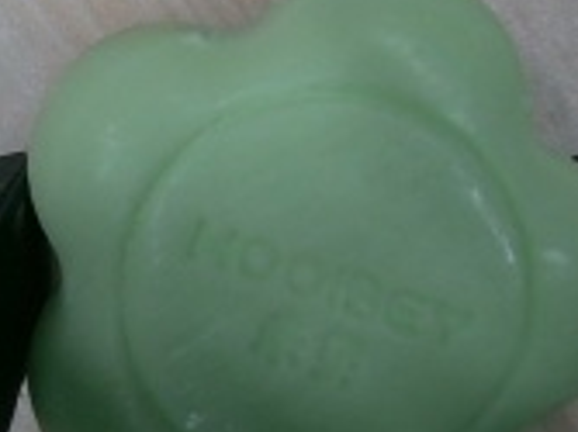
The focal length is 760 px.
Depth estimate for the green soap @ [327, 260], please. Write 'n/a' for anything that's not in the picture.
Roughly 6.3 cm from the viewpoint.
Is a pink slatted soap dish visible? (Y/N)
N
